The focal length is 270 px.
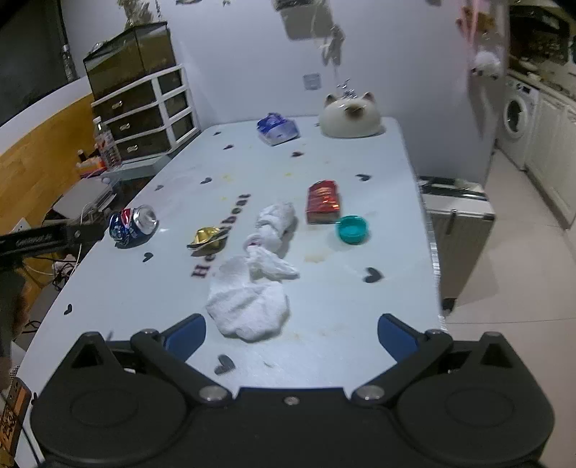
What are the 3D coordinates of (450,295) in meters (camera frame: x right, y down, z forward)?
(0.679, 0.195, 1.009)

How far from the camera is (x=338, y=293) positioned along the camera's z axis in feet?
1.13

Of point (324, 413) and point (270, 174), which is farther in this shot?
point (270, 174)

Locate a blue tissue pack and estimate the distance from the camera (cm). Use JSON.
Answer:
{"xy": [278, 129], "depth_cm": 67.9}

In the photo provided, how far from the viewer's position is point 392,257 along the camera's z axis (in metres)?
0.37

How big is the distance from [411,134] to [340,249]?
663 millimetres

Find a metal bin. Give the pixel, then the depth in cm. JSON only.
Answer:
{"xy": [457, 230], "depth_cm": 76.9}

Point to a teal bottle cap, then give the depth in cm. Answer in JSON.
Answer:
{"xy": [352, 229], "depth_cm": 41.8}

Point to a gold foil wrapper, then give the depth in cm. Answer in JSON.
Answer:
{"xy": [208, 238], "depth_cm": 43.0}

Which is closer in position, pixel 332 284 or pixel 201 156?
pixel 332 284

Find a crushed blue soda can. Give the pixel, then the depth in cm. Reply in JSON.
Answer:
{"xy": [132, 226], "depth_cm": 46.2}

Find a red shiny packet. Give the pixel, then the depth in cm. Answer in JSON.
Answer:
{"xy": [323, 202], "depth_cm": 44.5}

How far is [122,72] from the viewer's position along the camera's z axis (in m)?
0.61

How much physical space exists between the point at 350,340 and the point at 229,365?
14.7cm

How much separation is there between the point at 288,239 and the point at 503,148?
9.543 feet

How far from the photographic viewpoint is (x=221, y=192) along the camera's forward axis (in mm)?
566

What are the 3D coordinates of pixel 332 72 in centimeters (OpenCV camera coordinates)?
(12.3, -57.5, 72.3)

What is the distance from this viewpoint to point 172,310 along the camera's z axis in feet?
1.18

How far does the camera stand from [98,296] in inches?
15.60

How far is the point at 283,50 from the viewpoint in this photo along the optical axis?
69.5 cm

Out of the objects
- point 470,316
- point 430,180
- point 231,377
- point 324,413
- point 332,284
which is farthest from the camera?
point 470,316

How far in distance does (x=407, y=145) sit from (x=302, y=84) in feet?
1.38

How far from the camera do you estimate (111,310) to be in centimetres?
36.8
